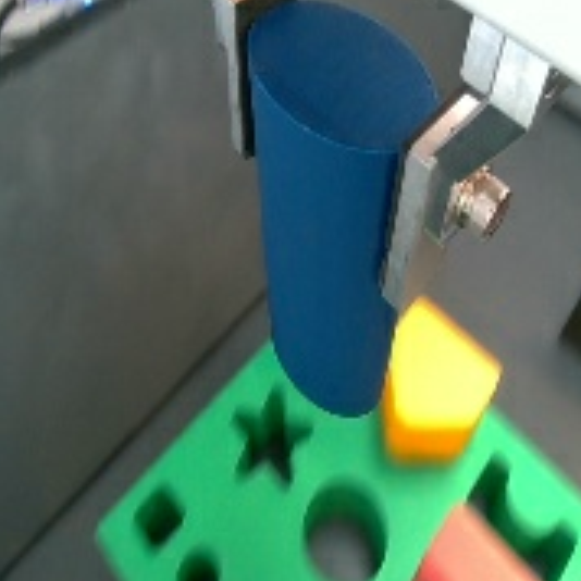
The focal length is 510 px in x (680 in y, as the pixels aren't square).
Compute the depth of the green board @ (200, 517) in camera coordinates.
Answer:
32 cm
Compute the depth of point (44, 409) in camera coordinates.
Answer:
36 cm
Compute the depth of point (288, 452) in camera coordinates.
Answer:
38 cm
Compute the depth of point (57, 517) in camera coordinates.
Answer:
37 cm
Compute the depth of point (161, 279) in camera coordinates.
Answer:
41 cm
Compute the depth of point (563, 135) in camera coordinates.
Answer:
56 cm
